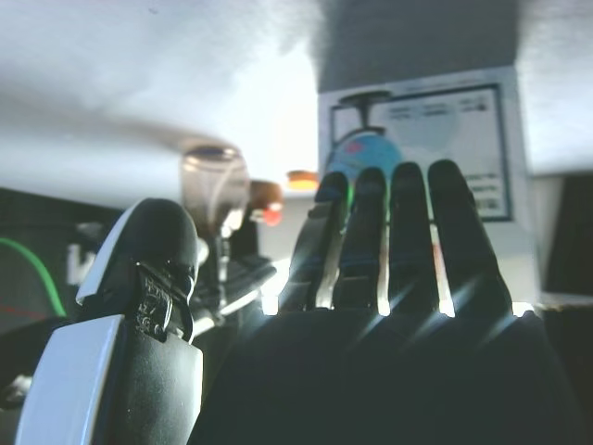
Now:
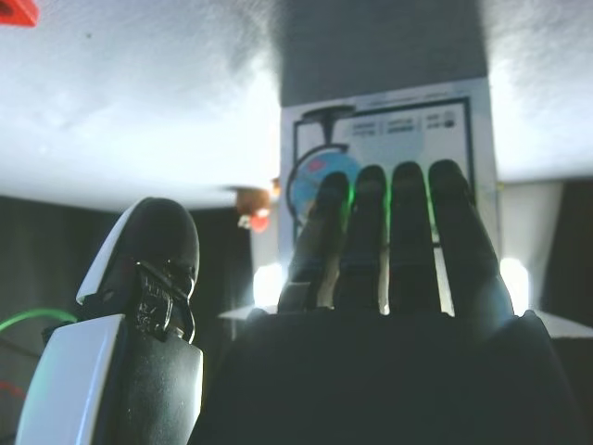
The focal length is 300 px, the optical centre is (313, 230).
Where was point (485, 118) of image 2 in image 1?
[516, 102]
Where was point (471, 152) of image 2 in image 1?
[503, 133]
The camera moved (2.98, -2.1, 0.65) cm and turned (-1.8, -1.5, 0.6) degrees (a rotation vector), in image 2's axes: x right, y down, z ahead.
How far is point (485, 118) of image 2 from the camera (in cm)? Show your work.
Match in image 1: (516, 102)
Lens distortion: small
Without the rotation = (516, 102) rotated by (1.8, 1.5, -0.6) degrees = (529, 86)
Shift in x = 529 - 485 = 44 px
Pixels from centre = 529 - 313 = 216 px
Depth = (focal length * move right - pixels from centre * move ahead) / shift = (300 * 2.98 - 216 * 0.65) / 44 = (894 - 140.4) / 44 = 753.6 / 44 = 17.1 cm
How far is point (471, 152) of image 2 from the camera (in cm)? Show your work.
Match in image 1: (503, 133)
Lens distortion: small
Without the rotation = (503, 133) rotated by (1.8, 1.5, -0.6) degrees = (515, 119)
Shift in x = 515 - 471 = 44 px
Pixels from centre = 515 - 313 = 202 px
Depth = (focal length * move right - pixels from centre * move ahead) / shift = (300 * 2.98 - 202 * 0.65) / 44 = (894 - 131.3) / 44 = 762.7 / 44 = 17.3 cm
